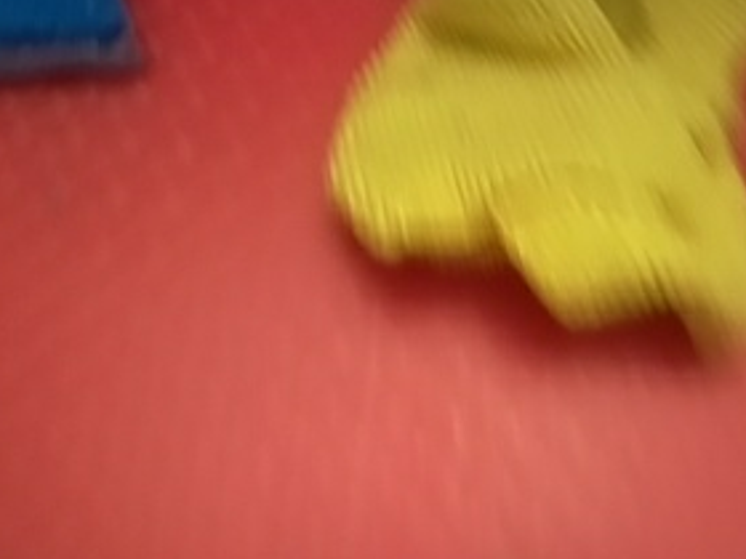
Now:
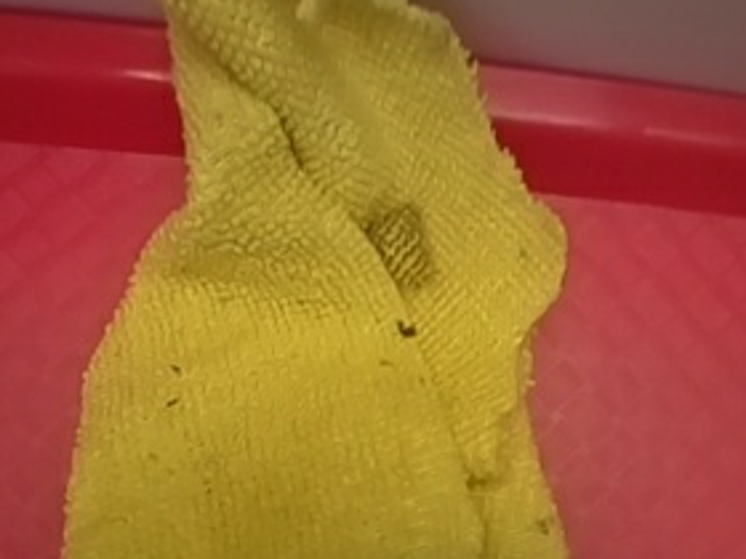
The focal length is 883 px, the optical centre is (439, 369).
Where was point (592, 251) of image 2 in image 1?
out of view
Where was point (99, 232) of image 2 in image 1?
[388, 38]
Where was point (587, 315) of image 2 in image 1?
out of view
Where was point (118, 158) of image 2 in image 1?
out of view
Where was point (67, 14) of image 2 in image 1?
out of view
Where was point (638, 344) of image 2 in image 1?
out of view
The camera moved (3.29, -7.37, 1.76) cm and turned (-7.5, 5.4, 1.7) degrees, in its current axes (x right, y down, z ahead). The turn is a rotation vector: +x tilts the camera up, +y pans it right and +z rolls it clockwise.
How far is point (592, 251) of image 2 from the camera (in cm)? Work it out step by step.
Same point in image 1: out of view, so can't triangulate
Depth by eye ≈ 17.9 cm
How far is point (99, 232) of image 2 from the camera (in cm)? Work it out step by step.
Same point in image 1: (388, 38)
Lens distortion: small
With the camera's turn undone = (388, 38) rotated by (7.5, -5.4, -1.7) degrees = (286, -103)
Shift in y = -103 - 232 = -335 px
Pixels from centre = -103 - 369 = -472 px
Depth = (focal length · move down - pixels from centre · move ahead) / shift = (883 · (-7.37) - (-472) · 1.76) / (-335) = (-6507.71 - (-830.72)) / (-335) = -5676.99 / (-335) = 16.9 cm
